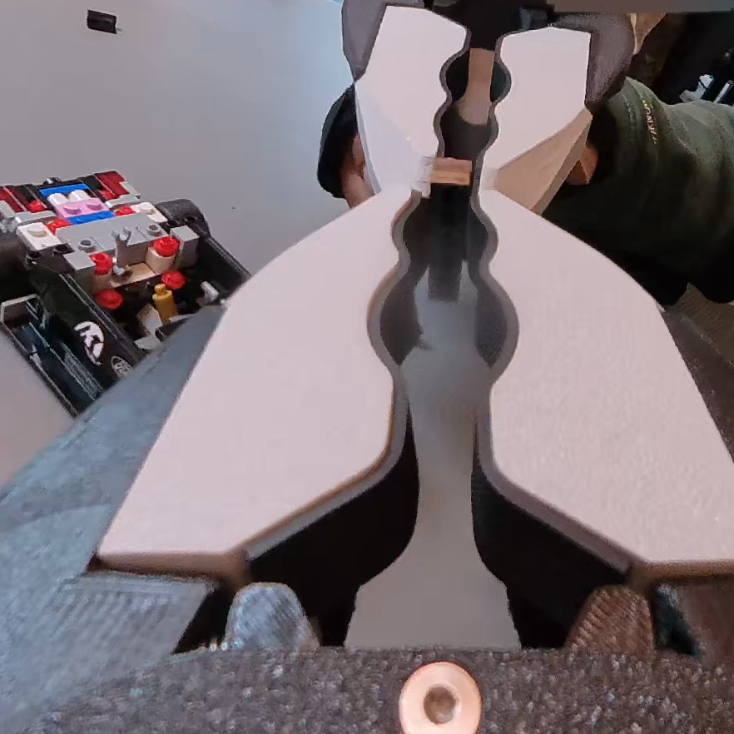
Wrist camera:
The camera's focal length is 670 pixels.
Compared with the spot at (x=385, y=45), is the spot at (x=234, y=433) farther from the camera? True or false?
False
Give me the direct distance from the spot at (x=14, y=481) to the spot at (x=357, y=448). Give it in cm.
3.5
Figure out whether the spot at (x=269, y=23) or the spot at (x=357, y=448) is nearer the camera.
spot at (x=357, y=448)
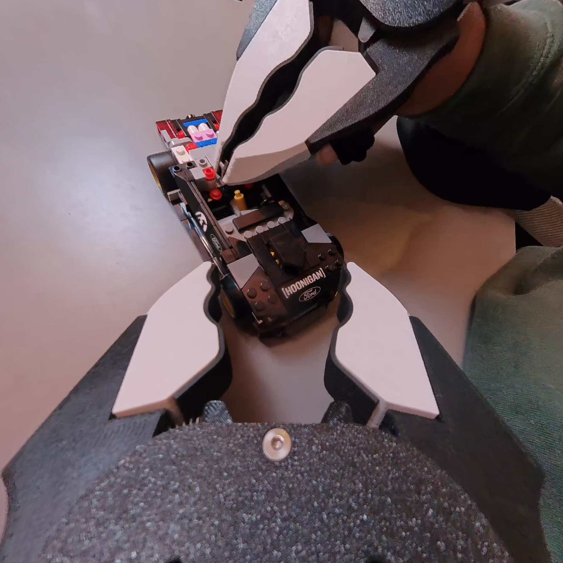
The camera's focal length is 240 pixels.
Compared with the spot at (x=163, y=266), is the spot at (x=359, y=198) farther from the camera? True or false?
True
Give me the direct distance from the spot at (x=163, y=266) to the spot at (x=397, y=559). Give it in cm.
15.2
Figure out whether the spot at (x=486, y=196) or the spot at (x=397, y=559) is nearer the camera.
spot at (x=397, y=559)
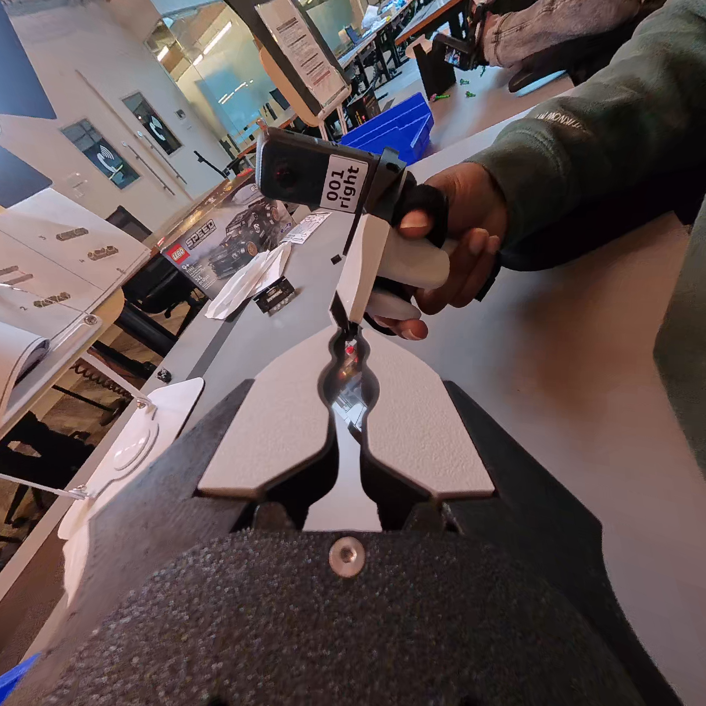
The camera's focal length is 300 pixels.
Compared with the spot at (x=281, y=207), is the spot at (x=523, y=628) farther from the camera? True or false?
False
Give me the direct distance from the spot at (x=35, y=441) to the spot at (x=177, y=209). Give it in cm.
423.9
Figure out whether the spot at (x=177, y=209) or the spot at (x=78, y=507) is nearer the camera.
spot at (x=78, y=507)
